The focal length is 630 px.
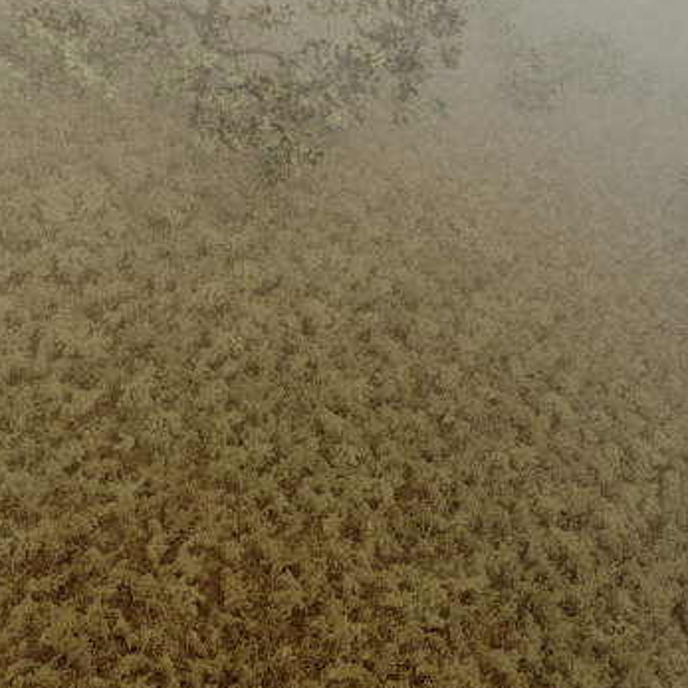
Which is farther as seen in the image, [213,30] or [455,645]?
[213,30]

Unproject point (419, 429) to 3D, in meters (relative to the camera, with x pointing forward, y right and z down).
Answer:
(14.12, 1.70, 1.77)

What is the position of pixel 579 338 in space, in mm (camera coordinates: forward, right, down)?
(17787, 6850, -186)

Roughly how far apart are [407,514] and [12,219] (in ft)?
32.9

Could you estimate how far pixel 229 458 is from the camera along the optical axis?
39.6 ft

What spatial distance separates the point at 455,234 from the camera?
1882cm

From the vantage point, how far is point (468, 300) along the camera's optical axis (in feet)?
55.6

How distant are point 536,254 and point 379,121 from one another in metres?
7.59

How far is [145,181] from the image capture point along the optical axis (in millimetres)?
16318

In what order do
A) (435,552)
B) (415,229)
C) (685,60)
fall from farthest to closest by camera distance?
1. (685,60)
2. (415,229)
3. (435,552)

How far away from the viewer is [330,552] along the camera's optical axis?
466 inches

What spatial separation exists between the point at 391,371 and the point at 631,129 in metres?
24.8

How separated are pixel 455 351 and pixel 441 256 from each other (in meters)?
3.38

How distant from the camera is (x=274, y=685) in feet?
34.0

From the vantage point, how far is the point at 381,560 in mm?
12027

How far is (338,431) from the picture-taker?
13.1 metres

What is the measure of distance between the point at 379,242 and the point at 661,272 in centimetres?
1147

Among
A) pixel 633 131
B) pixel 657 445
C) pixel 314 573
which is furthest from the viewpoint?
pixel 633 131

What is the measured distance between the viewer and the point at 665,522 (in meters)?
14.4

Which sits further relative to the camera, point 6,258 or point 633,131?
point 633,131

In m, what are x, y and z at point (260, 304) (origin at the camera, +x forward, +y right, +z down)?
(14.52, -1.77, -0.96)

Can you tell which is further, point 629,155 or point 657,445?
point 629,155
